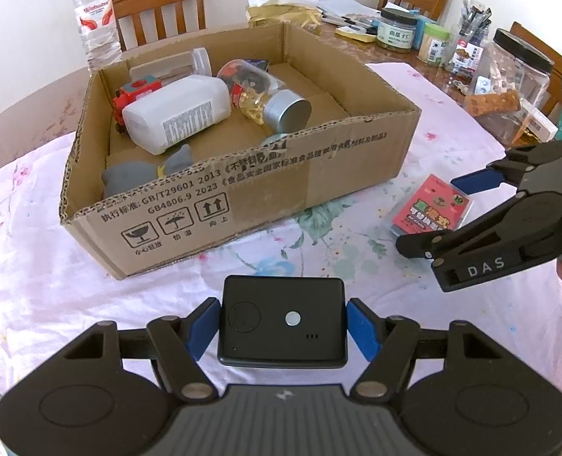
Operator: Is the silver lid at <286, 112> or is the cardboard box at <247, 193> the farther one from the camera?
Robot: silver lid
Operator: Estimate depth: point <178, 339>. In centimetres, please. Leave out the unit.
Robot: 8.2
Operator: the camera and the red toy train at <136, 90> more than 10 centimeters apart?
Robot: Yes.
